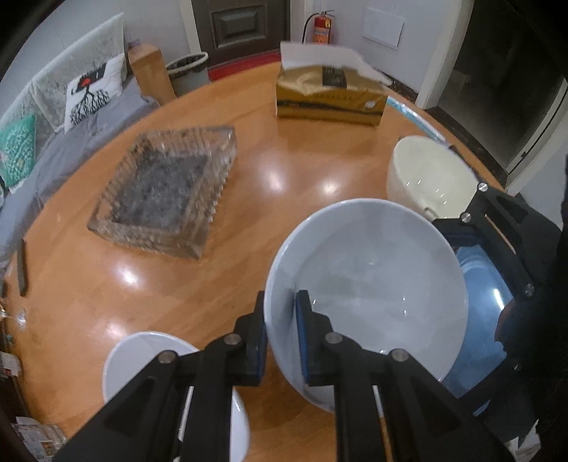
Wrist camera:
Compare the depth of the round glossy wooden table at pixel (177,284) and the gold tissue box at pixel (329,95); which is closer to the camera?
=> the round glossy wooden table
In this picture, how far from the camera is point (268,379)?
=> around 15.7 cm
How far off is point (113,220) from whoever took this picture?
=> around 19.7 cm
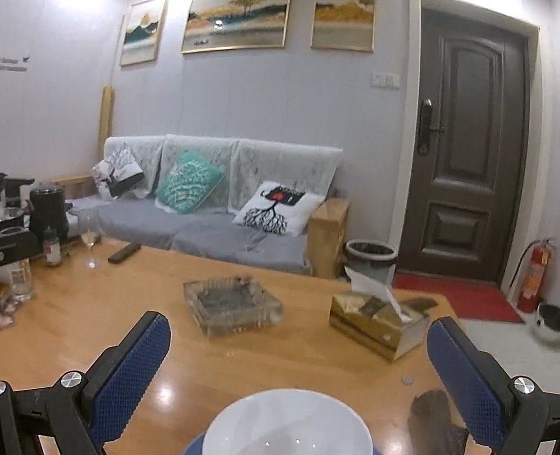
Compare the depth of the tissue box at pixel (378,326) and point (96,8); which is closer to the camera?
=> the tissue box at pixel (378,326)
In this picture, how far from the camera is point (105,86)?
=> around 212.5 cm
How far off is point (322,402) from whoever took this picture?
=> around 22.0 cm
